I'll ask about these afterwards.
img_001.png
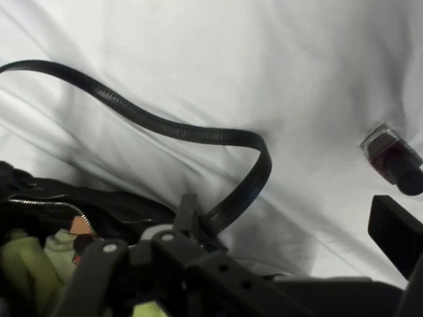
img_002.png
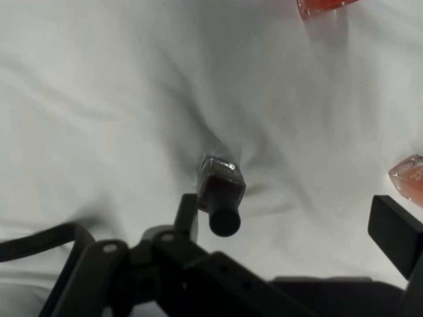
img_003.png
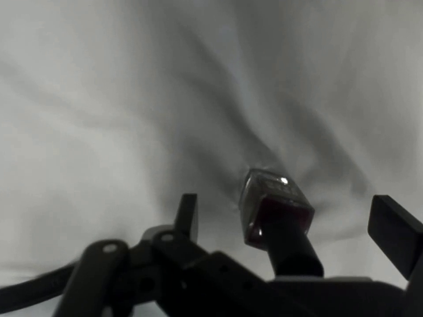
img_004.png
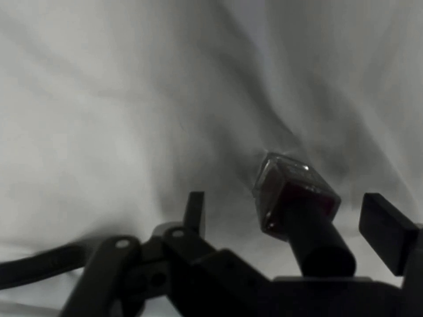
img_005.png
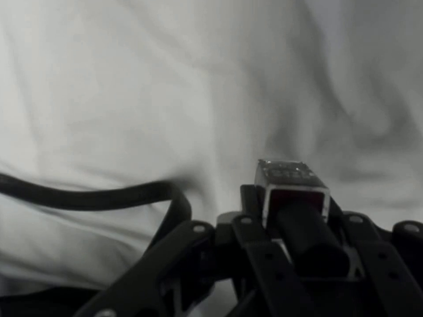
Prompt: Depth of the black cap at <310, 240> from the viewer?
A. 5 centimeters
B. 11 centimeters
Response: B

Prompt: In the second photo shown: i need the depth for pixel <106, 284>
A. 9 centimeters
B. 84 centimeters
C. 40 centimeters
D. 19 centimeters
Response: A

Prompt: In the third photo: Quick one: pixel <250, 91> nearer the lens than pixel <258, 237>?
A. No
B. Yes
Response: A

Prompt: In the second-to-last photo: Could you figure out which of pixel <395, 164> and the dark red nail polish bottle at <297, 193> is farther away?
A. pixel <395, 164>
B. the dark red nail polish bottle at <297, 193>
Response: A

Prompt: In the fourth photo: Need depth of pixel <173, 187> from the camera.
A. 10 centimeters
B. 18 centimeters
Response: B

